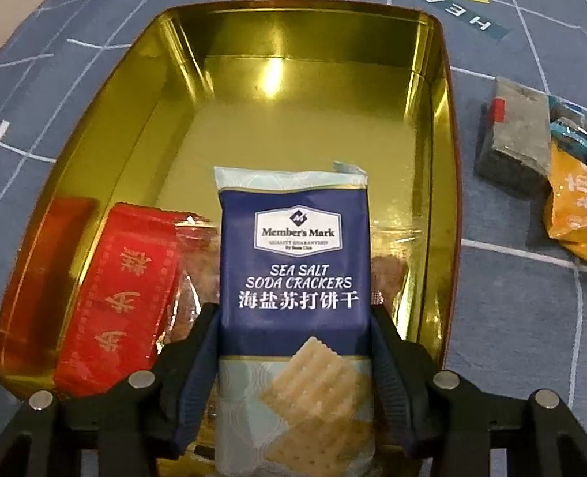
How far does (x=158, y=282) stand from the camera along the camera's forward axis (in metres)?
0.151

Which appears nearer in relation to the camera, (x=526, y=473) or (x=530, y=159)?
(x=526, y=473)

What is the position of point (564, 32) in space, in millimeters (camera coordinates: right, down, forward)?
(251, -184, 211)

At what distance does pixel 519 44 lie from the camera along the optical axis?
0.678 feet

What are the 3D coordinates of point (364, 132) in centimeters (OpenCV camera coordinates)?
(3.9, -5.7, 18.5)

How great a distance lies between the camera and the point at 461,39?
21.1 cm

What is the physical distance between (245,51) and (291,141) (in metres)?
0.078

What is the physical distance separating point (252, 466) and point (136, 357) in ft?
0.238

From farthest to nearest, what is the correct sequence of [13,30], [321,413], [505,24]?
1. [13,30]
2. [505,24]
3. [321,413]

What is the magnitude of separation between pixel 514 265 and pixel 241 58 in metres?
0.209

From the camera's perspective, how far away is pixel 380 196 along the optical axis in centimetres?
17.0

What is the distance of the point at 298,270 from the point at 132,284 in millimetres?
85

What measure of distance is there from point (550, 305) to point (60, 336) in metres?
0.247

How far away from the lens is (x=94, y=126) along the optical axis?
15.9 cm

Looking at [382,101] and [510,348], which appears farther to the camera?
[382,101]

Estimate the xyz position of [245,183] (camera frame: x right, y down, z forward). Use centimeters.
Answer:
(-1.7, -2.0, 12.5)

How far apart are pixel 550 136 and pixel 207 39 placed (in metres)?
0.214

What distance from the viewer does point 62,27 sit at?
30.2 cm

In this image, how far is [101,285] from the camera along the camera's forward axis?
15.2cm

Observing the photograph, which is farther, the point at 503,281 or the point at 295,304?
the point at 503,281

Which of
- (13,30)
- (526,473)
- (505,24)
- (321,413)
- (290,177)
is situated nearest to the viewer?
(526,473)

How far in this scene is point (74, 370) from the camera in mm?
137

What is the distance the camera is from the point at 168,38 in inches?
7.60
